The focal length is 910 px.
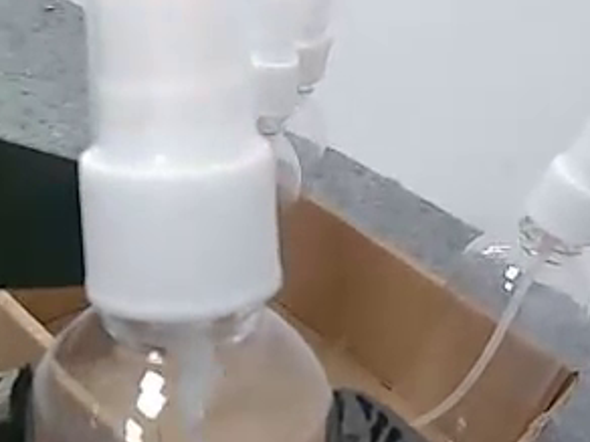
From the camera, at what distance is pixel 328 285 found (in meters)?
0.427

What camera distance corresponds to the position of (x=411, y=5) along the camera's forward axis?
1.818 ft

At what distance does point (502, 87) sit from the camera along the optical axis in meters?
0.545

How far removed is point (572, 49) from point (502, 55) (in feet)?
0.128

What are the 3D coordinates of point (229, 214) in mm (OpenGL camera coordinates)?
(-7, 1, -103)

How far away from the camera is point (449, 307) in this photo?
0.388 m

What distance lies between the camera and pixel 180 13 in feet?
0.312

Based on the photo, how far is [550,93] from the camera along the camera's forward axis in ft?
1.750

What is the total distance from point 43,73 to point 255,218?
0.532 m

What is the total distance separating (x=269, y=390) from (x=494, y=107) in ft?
1.529

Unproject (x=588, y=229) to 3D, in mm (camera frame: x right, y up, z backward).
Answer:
(94, -3, -303)

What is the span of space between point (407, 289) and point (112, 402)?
29.8 centimetres

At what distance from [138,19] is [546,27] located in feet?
1.504

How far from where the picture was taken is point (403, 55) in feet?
1.870

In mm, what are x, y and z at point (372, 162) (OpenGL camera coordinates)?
(51, 39, -612)

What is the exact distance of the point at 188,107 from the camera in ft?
0.323

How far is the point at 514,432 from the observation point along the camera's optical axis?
1.237 ft
